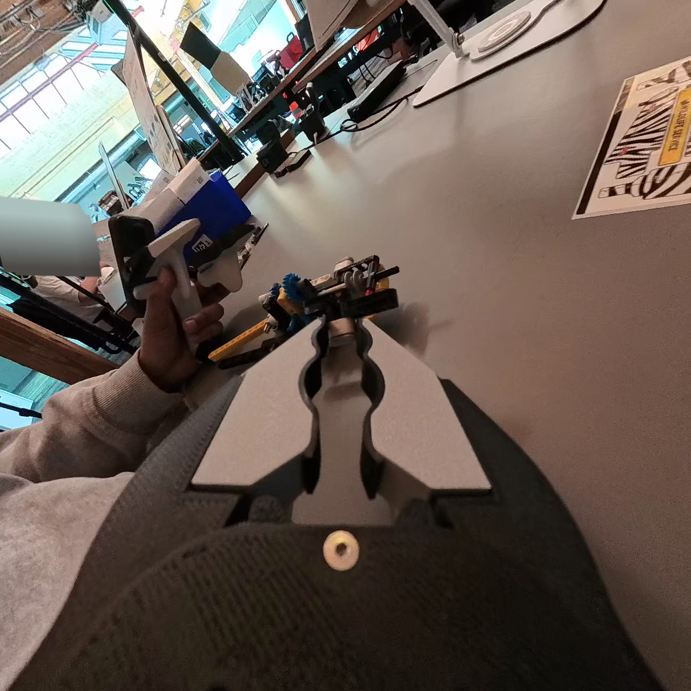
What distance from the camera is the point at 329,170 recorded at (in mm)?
527

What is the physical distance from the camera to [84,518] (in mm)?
217

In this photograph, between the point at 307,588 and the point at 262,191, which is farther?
the point at 262,191

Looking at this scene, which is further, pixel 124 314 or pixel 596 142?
pixel 124 314

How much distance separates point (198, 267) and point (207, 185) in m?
0.35

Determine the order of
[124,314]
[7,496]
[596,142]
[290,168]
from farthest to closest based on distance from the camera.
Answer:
[124,314] > [290,168] > [7,496] > [596,142]

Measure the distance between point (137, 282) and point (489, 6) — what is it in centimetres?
226.9

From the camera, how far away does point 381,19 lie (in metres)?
1.46

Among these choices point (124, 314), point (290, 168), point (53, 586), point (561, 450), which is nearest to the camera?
point (561, 450)

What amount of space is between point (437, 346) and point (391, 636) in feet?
0.51

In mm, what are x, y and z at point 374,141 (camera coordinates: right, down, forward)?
(46, -327, 475)

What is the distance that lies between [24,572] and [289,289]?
235mm

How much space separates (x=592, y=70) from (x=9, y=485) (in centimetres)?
60.1

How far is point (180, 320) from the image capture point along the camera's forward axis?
0.33 metres

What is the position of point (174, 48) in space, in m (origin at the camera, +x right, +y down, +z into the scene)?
(-2.853, -4.967, 4.939)

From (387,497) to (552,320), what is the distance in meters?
0.13

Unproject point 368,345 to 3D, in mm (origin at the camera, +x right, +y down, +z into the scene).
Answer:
(9, 0, 116)

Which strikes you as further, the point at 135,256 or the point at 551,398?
the point at 135,256

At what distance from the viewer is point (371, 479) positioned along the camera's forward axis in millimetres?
77

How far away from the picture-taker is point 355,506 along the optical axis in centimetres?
15.5

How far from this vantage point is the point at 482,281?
0.19m

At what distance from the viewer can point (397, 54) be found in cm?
267.5

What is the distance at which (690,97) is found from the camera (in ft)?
0.59
